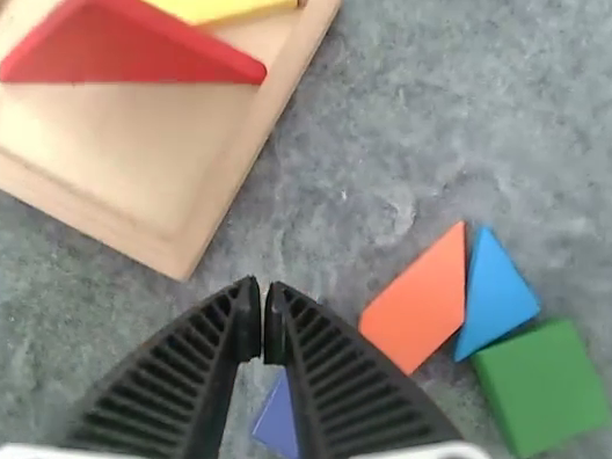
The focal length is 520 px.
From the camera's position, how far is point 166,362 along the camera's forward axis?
0.099 metres

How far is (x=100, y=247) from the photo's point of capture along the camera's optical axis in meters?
0.182

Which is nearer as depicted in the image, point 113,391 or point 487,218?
point 113,391

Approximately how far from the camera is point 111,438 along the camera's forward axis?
80mm

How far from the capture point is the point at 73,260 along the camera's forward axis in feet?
0.593

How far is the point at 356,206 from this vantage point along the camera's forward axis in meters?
0.189

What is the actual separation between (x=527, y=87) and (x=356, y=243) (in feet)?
0.295

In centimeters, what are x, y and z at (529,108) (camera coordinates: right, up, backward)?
(8.4, 4.6, -19.8)

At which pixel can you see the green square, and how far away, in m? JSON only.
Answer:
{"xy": [543, 386], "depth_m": 0.174}

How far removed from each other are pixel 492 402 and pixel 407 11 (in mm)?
146

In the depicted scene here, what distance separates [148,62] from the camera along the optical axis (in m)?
0.174

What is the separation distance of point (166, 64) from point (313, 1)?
5.9cm

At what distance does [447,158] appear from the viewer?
192mm

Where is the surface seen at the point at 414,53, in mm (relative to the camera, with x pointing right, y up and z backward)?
(41, 67, -199)

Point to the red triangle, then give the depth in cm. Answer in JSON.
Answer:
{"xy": [128, 49], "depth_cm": 16.5}

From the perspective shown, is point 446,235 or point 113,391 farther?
point 446,235

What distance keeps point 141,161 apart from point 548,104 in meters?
0.153

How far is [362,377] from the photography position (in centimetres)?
9.5
